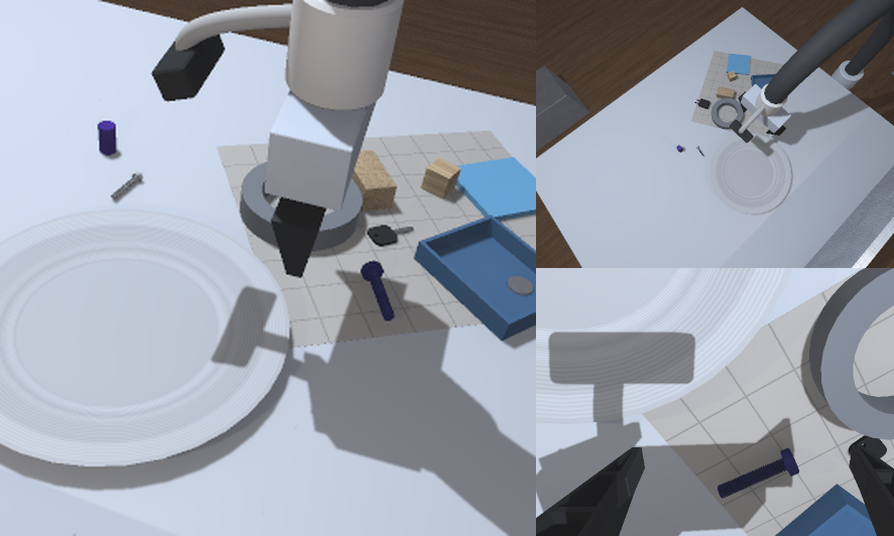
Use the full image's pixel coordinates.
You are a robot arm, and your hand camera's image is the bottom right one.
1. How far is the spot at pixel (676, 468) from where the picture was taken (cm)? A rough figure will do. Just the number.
24
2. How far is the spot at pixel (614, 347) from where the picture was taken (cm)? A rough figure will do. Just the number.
18
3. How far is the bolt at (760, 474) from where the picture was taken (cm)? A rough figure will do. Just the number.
22
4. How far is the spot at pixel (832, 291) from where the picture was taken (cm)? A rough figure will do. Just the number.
17
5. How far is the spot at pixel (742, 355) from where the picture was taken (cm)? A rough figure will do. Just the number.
19
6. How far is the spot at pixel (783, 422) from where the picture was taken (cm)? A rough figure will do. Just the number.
22
